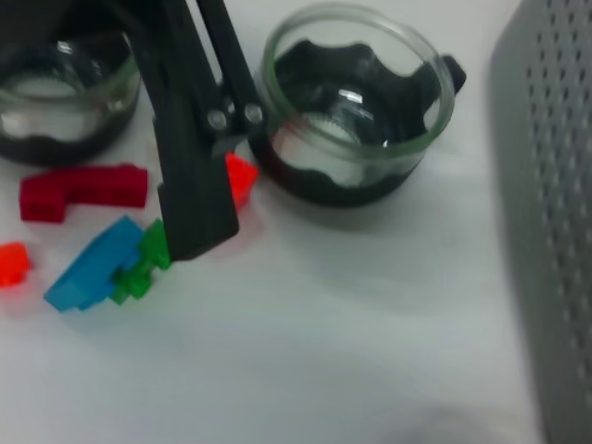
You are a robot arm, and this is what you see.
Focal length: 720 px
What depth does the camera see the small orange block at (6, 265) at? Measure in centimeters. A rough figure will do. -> Around 25 cm.
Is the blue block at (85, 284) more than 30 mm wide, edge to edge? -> no
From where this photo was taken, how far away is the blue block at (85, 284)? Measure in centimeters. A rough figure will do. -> The blue block at (85, 284) sits about 24 cm away.
